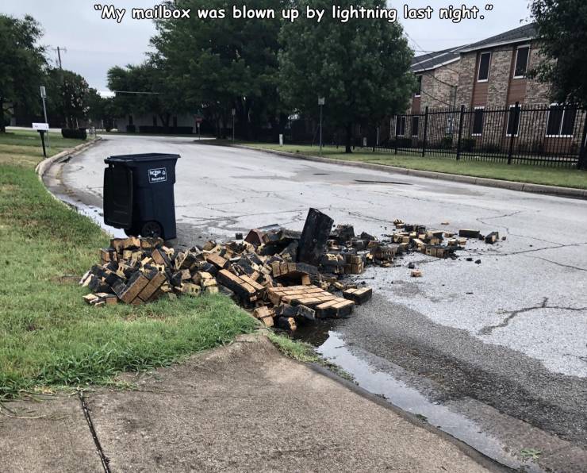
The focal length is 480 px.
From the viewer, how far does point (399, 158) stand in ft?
75.9

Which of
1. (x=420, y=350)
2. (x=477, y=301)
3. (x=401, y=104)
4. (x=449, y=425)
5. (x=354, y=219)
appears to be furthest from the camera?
(x=401, y=104)

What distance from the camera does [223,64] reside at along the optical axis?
1715 inches

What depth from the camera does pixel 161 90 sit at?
217 feet

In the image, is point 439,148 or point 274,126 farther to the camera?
point 274,126

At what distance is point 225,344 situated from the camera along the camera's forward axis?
3314 mm

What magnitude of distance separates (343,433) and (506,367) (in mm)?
1495

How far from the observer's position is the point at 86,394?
2.62 metres

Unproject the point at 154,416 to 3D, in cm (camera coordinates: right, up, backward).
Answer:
(-72, -93, -247)

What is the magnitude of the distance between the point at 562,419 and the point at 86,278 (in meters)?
3.82

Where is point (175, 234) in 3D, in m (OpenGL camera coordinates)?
(-1.59, 0.03, -6.45)

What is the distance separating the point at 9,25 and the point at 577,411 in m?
39.9

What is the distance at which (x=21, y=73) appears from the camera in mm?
31609

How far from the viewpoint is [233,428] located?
94.6 inches

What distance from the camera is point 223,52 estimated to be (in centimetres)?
4491

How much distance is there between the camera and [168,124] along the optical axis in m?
79.5

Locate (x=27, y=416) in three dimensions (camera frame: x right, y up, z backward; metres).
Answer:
(-1.33, -0.90, -2.39)

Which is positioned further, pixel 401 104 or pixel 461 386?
pixel 401 104

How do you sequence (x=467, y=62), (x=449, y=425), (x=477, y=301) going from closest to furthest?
1. (x=449, y=425)
2. (x=477, y=301)
3. (x=467, y=62)

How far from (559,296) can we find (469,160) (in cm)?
1841

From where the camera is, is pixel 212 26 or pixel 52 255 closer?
pixel 52 255

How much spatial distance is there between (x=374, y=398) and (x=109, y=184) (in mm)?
4556

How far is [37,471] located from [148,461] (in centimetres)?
45
